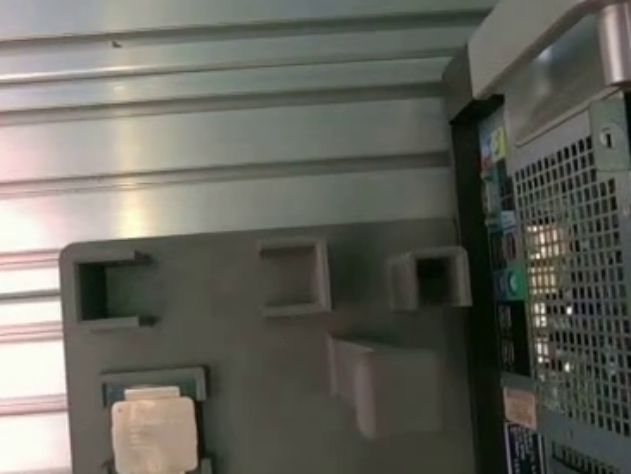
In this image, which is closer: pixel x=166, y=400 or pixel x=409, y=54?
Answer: pixel x=166, y=400
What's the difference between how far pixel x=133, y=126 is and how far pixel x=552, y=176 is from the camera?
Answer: 8 centimeters
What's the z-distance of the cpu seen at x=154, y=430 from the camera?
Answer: 34 centimeters
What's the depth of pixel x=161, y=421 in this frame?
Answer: 34 centimeters
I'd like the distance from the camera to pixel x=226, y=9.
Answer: 39 centimeters
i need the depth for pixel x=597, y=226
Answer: 26 centimeters
